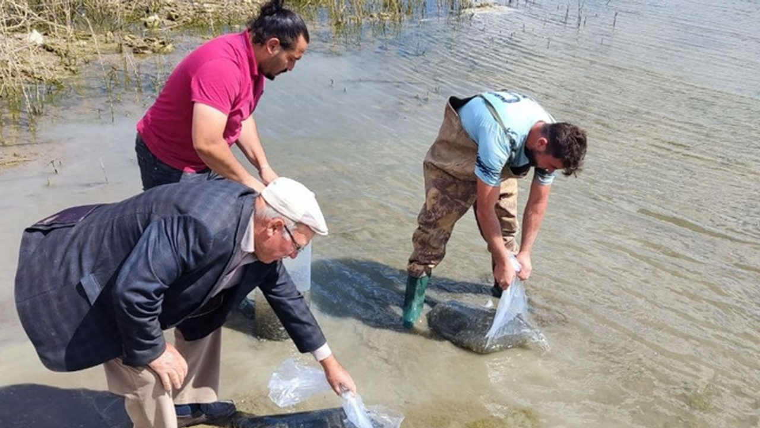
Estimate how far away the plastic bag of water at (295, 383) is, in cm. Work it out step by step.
Endpoints: (268, 397), (323, 372)
Real span ≈ 27.5 cm
Span in the image = √((323 − 268)² + (397 − 372)²) = 60 px
Focal length ≈ 670 px
Distance from the camera = focal length × real span / span in the image = 670 × 27.5 / 60 = 307.1 cm
